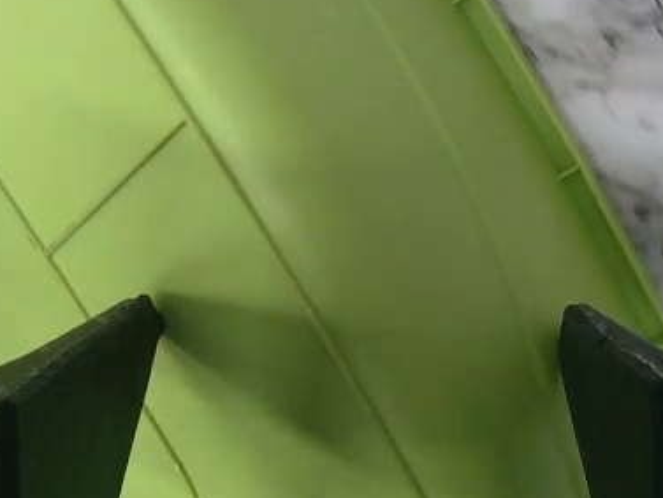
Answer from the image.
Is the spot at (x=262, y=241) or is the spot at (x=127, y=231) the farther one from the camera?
The spot at (x=127, y=231)

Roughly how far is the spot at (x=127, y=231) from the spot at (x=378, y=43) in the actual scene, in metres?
0.064 m

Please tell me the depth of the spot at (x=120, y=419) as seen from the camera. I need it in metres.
0.128 m

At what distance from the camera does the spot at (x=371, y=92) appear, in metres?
0.133 m

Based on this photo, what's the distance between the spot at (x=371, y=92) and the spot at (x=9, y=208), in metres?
0.093 m

